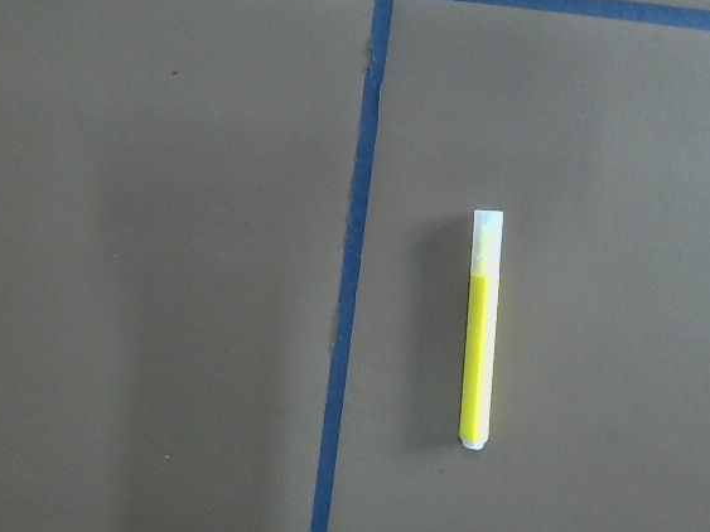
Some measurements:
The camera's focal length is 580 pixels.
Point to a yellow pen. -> (481, 339)
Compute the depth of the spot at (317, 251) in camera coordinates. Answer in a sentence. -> The distance between the lens and the spot at (317, 251) is 32.6 cm.
